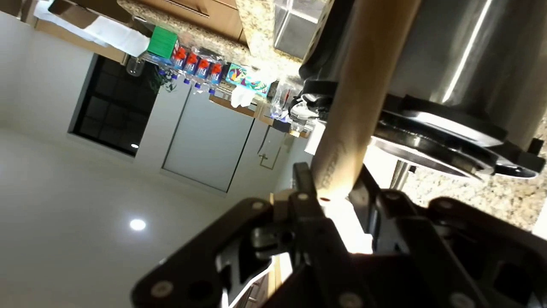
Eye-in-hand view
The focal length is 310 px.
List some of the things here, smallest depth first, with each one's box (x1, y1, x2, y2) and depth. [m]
stainless steel sink: [274, 0, 325, 59]; 1.070 m
green box: [147, 26, 178, 59]; 1.440 m
colorful tissue box: [226, 63, 271, 97]; 1.635 m
plastic water bottle: [172, 46, 189, 70]; 1.643 m
plastic water bottle: [182, 53, 199, 77]; 1.670 m
plastic water bottle: [207, 61, 223, 95]; 1.679 m
plastic water bottle: [193, 57, 211, 95]; 1.715 m

